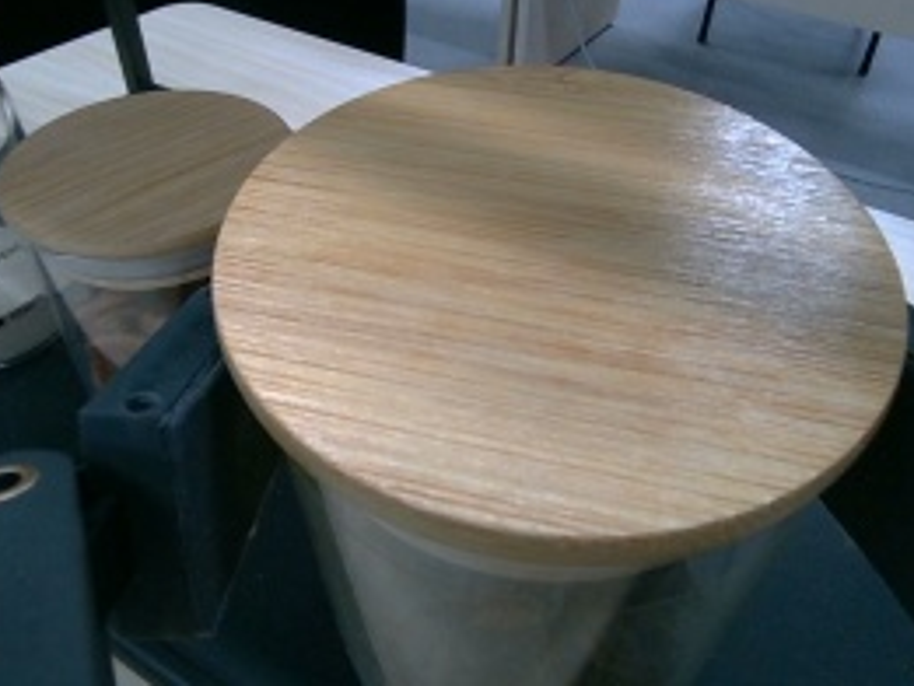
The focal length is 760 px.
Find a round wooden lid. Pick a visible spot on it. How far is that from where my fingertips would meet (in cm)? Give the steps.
Where the fingertips would meet: at (524, 311), depth: about 11.2 cm
Round wooden lid: at (558, 306), depth: about 6.1 cm
Ahead = object depth - fingertip depth = 6.1 - 11.2 = -5.1 cm
Right of the fingertips: about -0.1 cm
Down from the fingertips: about -0.3 cm
Distance = sqrt(ahead^2 + right^2 + down^2) = sqrt((-5.1)^2 + (-0.1)^2 + (-0.3)^2) = 5.1 cm
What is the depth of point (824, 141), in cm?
171.3
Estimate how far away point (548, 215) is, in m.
0.069
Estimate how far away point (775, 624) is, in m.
0.187
